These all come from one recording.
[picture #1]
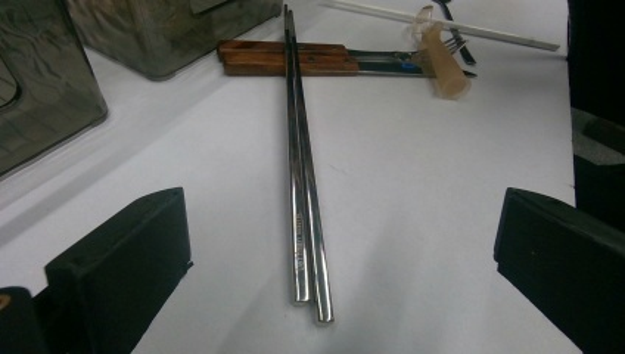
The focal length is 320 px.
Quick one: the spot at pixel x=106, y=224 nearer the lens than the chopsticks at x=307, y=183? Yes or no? yes
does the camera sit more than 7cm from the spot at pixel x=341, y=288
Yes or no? yes
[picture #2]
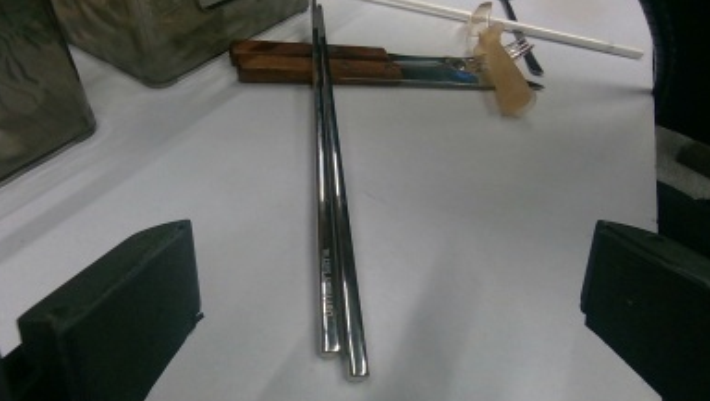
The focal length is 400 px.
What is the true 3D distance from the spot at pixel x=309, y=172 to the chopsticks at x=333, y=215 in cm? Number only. 3.3
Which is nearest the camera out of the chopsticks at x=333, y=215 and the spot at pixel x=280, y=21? chopsticks at x=333, y=215
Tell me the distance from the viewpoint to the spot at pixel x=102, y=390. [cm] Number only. 6.0
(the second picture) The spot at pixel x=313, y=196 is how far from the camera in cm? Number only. 18.4
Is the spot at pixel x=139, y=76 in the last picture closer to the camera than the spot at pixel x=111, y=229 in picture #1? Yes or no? no
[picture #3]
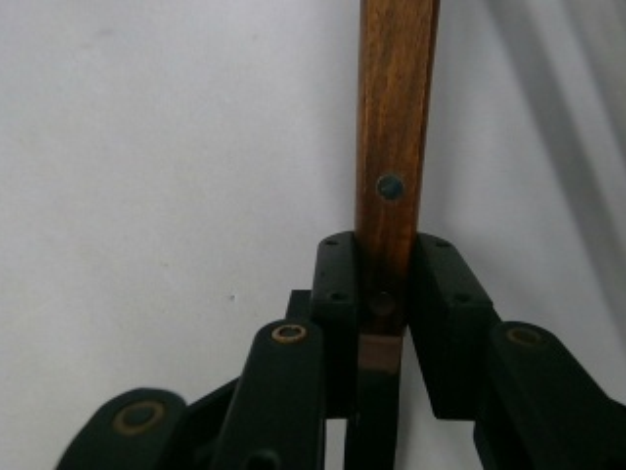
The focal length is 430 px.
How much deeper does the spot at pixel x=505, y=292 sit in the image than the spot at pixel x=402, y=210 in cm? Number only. 3.0
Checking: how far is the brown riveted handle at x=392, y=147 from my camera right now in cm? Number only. 8.1
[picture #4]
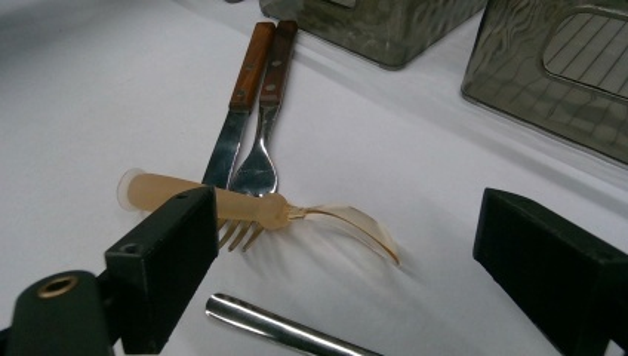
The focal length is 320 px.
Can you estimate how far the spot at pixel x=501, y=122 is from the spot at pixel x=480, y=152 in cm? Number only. 2.8
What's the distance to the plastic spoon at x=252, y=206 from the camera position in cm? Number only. 13.4
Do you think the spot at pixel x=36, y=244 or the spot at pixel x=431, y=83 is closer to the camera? spot at pixel x=36, y=244
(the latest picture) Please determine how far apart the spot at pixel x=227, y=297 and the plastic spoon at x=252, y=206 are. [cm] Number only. 3.7
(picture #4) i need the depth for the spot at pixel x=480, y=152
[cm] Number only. 16.7
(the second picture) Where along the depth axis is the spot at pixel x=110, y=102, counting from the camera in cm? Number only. 20.3
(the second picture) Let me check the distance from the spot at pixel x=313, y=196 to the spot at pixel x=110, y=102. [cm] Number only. 11.8
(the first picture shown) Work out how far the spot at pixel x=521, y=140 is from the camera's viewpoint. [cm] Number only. 22.3
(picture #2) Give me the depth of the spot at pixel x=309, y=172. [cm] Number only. 19.3
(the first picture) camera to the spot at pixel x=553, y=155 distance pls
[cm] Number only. 21.8
